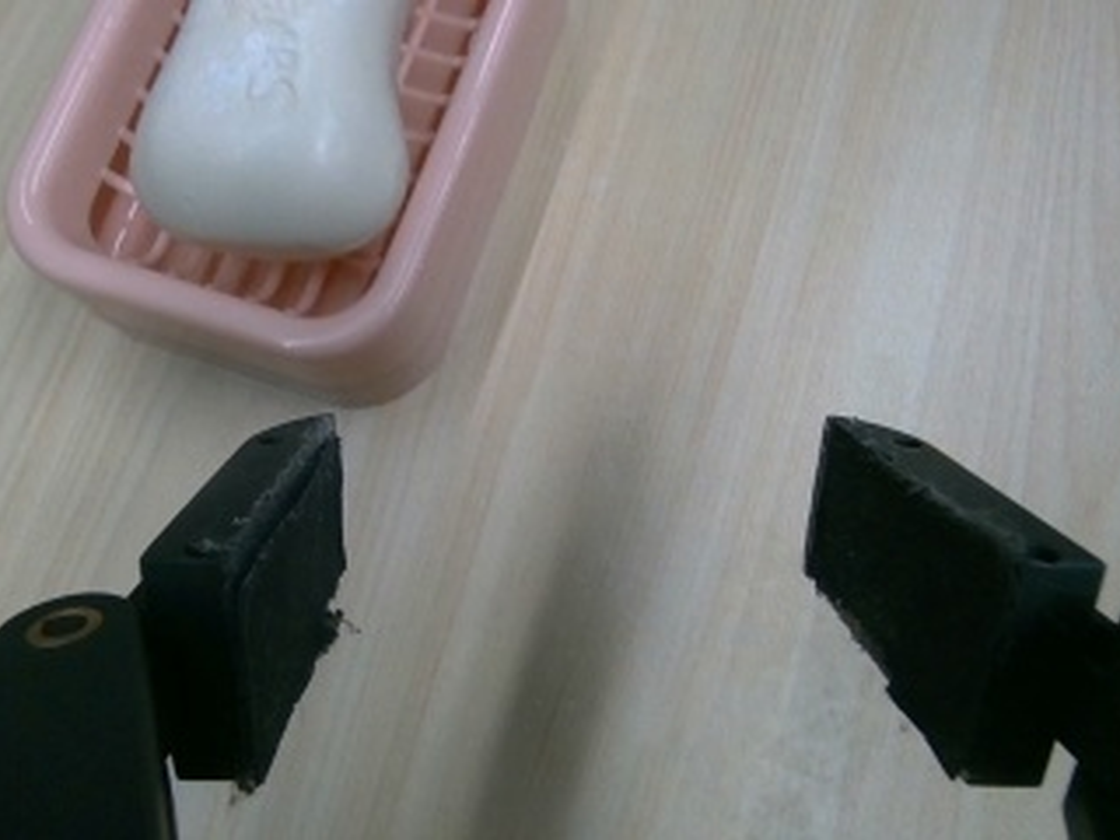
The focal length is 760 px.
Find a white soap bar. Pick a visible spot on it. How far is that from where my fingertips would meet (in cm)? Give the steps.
Where the fingertips would meet: pixel (580, 463), depth ~ 11.2 cm
White soap bar: pixel (271, 148), depth ~ 12.9 cm
Ahead = object depth - fingertip depth = 12.9 - 11.2 = 1.7 cm
Right of the fingertips ~ -5.1 cm
Down from the fingertips ~ -5.3 cm
Total distance = sqrt(ahead**2 + right**2 + down**2) = sqrt(1.7**2 + (-5.1)**2 + (-5.3)**2) = 7.5 cm
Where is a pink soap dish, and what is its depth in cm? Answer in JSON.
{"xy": [334, 327], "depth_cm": 13.7}
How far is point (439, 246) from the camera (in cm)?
14.4
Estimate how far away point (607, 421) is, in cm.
16.3
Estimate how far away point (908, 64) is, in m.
0.18
